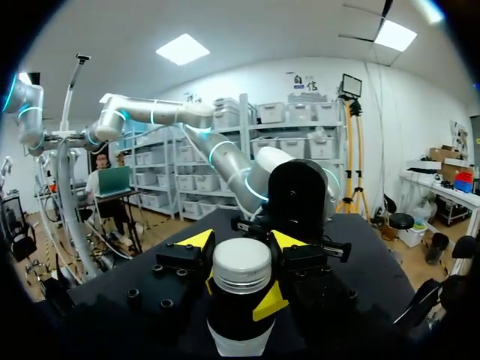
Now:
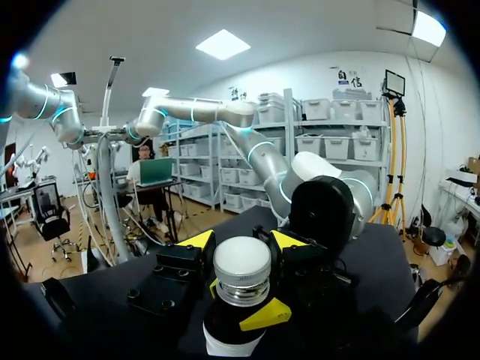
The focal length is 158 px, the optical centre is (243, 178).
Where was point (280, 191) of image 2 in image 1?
[246, 187]
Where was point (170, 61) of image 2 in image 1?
[130, 65]
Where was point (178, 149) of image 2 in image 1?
[134, 158]
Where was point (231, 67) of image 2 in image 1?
[188, 72]
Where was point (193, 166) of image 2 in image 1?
[149, 175]
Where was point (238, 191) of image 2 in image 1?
[196, 198]
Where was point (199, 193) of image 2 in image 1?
[157, 202]
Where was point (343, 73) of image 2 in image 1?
[299, 77]
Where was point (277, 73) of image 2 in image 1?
[234, 79]
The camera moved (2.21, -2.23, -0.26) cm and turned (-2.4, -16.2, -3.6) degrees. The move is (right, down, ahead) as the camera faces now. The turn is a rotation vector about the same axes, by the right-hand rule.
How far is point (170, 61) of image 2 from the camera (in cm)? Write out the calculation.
Same point in image 1: (130, 65)
Lens distortion: too large to triangulate
Depth ≈ 195.2 cm
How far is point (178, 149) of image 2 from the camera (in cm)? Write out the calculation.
Same point in image 1: (134, 158)
Lens distortion: too large to triangulate
Depth ≈ 311.4 cm
